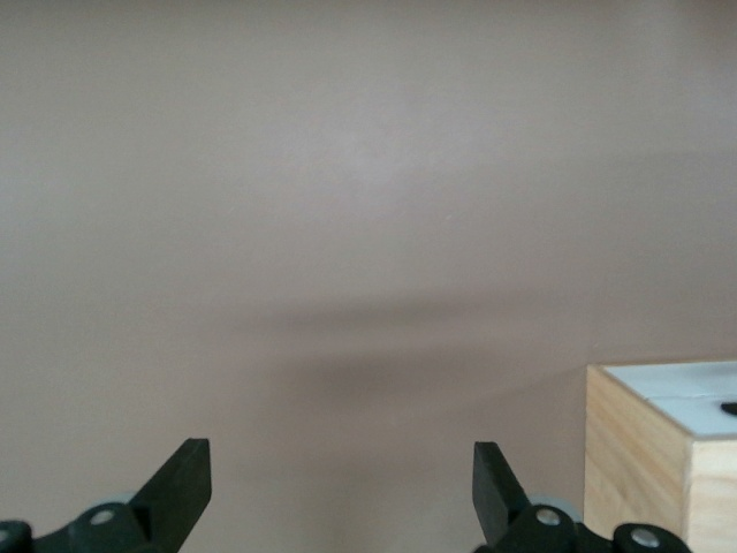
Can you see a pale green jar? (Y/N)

N.

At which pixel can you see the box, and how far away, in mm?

(651, 455), 452 millimetres

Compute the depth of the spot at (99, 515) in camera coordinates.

105 millimetres.

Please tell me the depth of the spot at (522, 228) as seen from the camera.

560 millimetres.

